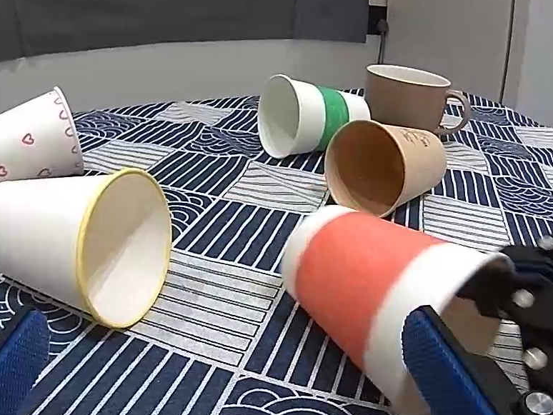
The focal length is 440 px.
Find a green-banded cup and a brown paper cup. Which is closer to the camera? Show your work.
Green-banded cup: pixel (307, 115), depth ≈ 36.2 cm
Brown paper cup: pixel (384, 167), depth ≈ 32.6 cm
Compare the depths: 32.6 < 36.2
Answer: brown paper cup
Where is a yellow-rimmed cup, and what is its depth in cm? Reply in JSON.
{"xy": [75, 250], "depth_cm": 16.7}
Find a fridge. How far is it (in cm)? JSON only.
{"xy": [510, 6], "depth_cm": 75.0}
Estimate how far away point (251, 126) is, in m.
0.478
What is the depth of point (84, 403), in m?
0.160
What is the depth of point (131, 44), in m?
0.989
